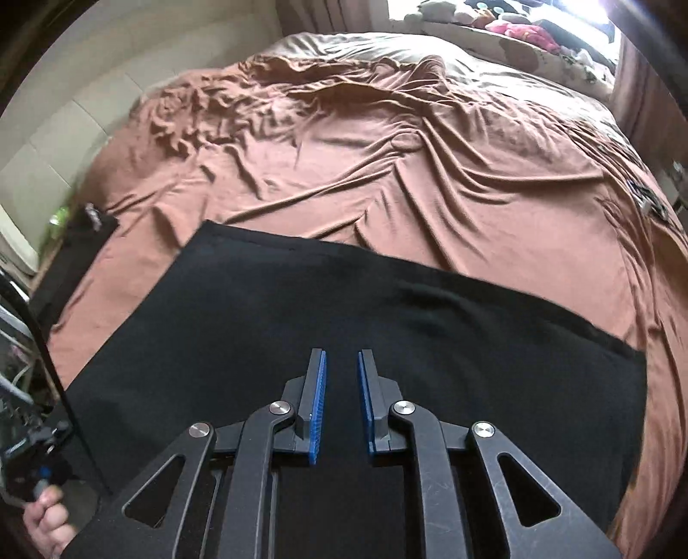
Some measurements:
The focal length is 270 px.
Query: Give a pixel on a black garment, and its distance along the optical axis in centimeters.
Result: (300, 309), 22.8 centimetres
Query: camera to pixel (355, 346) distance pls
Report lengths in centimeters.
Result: 20.5
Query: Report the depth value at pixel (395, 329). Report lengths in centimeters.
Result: 21.1
